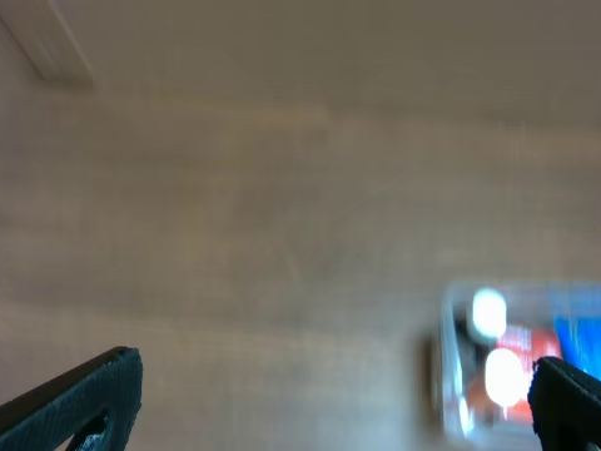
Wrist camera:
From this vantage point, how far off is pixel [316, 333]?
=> It's roughly 17.9 inches from the lens.
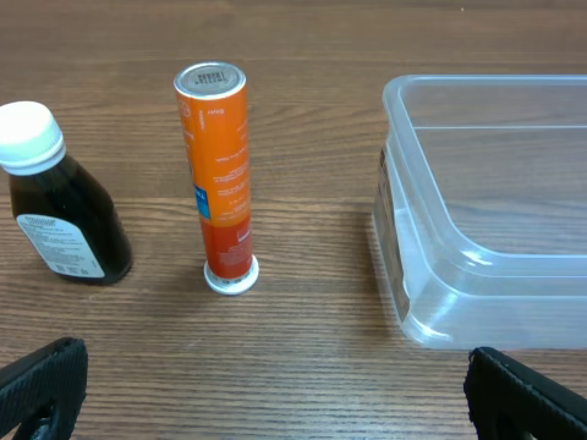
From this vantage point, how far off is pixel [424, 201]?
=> It's roughly 7.1 inches from the lens.
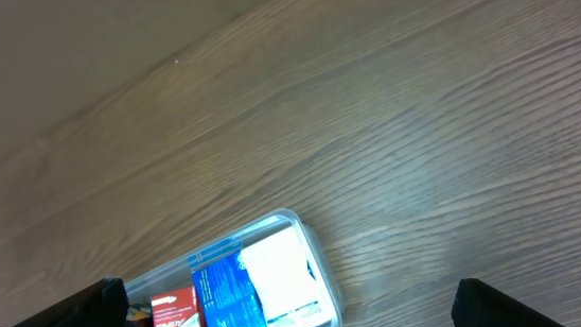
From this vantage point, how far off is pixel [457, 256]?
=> It's roughly 14.6 inches from the lens.
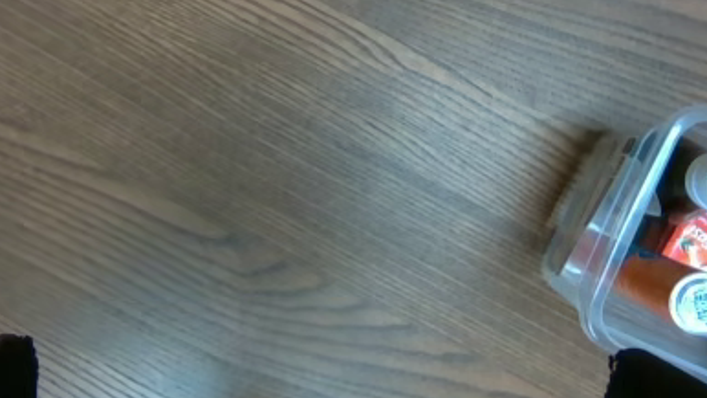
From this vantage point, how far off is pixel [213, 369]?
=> It's roughly 15.9 inches from the lens.
